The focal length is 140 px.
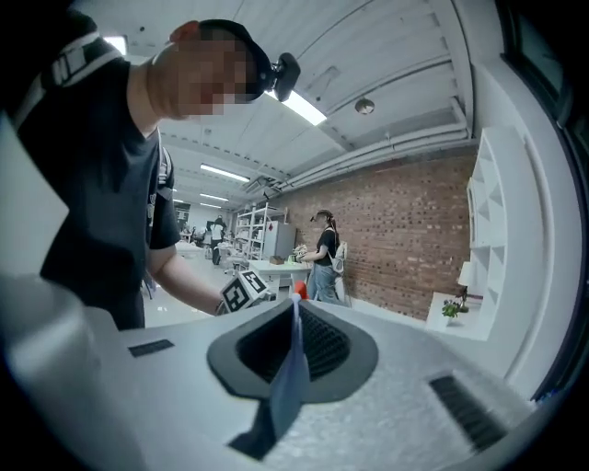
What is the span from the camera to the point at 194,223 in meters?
4.747

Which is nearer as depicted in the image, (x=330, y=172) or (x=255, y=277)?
(x=255, y=277)

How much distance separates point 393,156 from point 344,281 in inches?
81.87

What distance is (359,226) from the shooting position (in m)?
2.111

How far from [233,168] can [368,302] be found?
4169 millimetres

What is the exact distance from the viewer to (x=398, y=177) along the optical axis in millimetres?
1673

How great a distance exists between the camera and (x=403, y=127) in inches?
54.91

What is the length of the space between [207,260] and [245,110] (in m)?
4.492

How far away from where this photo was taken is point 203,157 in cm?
280.0

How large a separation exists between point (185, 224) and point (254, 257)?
3426 millimetres

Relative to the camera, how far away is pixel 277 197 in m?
4.330

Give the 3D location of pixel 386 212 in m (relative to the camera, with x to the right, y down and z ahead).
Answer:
(1.257, -0.284, 1.783)

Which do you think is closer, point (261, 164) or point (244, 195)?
point (261, 164)

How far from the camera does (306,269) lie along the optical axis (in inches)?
85.34

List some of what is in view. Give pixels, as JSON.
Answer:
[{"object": "cloth", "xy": [287, 387]}]

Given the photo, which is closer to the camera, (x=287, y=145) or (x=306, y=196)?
(x=287, y=145)

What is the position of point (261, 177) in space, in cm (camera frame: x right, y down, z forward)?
(-105.9, -159.8, 383.8)

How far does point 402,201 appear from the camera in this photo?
161.7 centimetres
